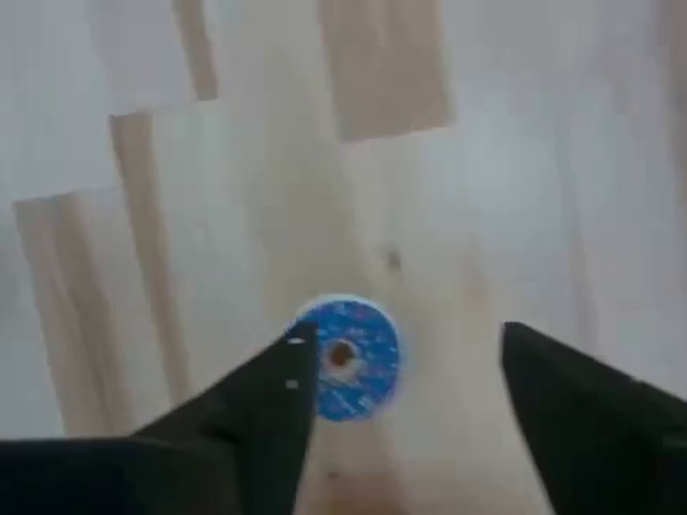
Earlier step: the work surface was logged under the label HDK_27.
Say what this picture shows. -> It shows a gripper's two dark fingers above a wooden surface, with a round blue object near the left finger.
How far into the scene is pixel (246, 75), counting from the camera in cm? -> It's 18.7 centimetres away.
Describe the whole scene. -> A round blue object with a pale rim and a brownish spot at its center sits on a light wooden surface with some darker brown strips. Two dark gripper fingers reach in from the bottom of the view, one on each side. The picture is rather blurry.
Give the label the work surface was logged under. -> HDK_27
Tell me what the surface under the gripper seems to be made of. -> Wood, or a wood-look material
